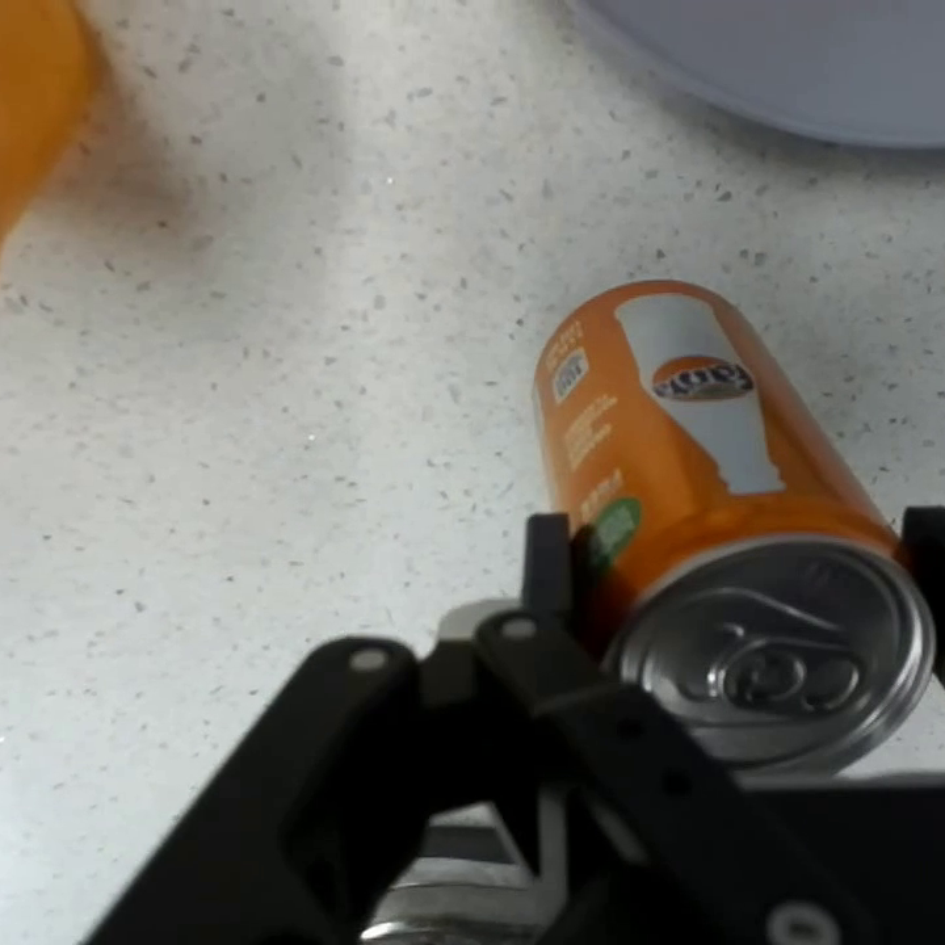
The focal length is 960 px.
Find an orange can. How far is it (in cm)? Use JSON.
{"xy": [756, 614], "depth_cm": 14.7}
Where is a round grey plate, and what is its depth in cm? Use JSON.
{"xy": [897, 74], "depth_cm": 22.2}
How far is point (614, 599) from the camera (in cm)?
14.7
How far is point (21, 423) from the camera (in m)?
0.240
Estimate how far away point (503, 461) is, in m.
0.266
